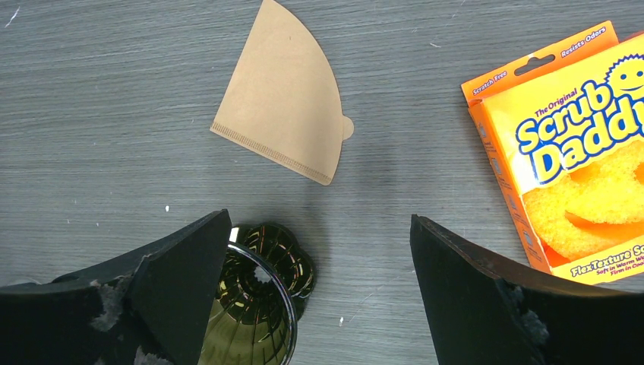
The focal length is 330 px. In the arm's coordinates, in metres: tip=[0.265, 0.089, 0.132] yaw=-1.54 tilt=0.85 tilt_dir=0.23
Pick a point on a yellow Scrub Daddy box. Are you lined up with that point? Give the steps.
Yellow Scrub Daddy box: pixel (557, 113)
Going straight down, the gripper lands at: (353, 196)
Gap right in the image ~ 0.129 m
Gap up in the image ~ 0.057 m
Image right, in the arm's axes = (cos(yaw), sin(yaw)) = (cos(-1.54), sin(-1.54)) = (0.031, -1.000)
Image up, in the arm's axes = (-sin(yaw), cos(yaw)) = (1.000, 0.031)
Move = gap right * image right + gap up * image up = 0.129 * (0.031, -1.000) + 0.057 * (1.000, 0.031) = (0.061, -0.127) m
Target = tip + move = (0.265, 0.089) + (0.061, -0.127) = (0.326, -0.038) m
Length of the move = sqrt(0.061**2 + (-0.127)**2) = 0.141 m
Lined up (within 0.02 m)? 0.141 >= 0.02, so no
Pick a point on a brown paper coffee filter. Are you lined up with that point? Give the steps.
Brown paper coffee filter: pixel (280, 117)
Going straight down, the gripper lands at: (353, 196)
Gap right in the image ~ -0.061 m
Gap up in the image ~ 0.065 m
Image right, in the arm's axes = (cos(yaw), sin(yaw)) = (cos(-1.54), sin(-1.54)) = (0.031, -1.000)
Image up, in the arm's axes = (-sin(yaw), cos(yaw)) = (1.000, 0.031)
Move = gap right * image right + gap up * image up = -0.061 * (0.031, -1.000) + 0.065 * (1.000, 0.031) = (0.063, 0.063) m
Target = tip + move = (0.265, 0.089) + (0.063, 0.063) = (0.328, 0.152) m
Length of the move = sqrt(0.063**2 + 0.063**2) = 0.089 m
Lined up (within 0.02 m)? 0.089 >= 0.02, so no
